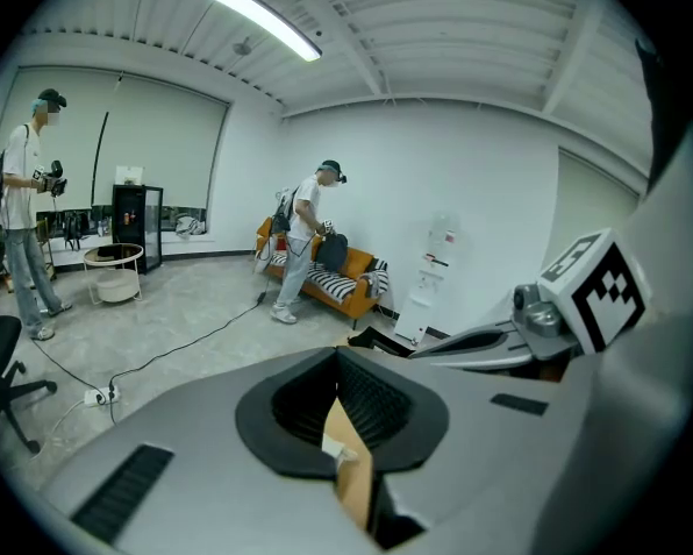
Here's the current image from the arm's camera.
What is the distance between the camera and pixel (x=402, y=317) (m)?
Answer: Roughly 1.646 meters.
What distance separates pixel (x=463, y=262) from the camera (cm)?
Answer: Roughly 158.3 centimeters.
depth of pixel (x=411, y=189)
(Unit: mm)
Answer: Roughly 1681 millimeters.
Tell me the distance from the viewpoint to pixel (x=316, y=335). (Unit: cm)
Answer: Roughly 142.0 centimeters.
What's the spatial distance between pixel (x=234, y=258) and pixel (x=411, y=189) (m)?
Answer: Roughly 2.746 meters.
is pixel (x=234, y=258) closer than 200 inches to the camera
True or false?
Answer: True.
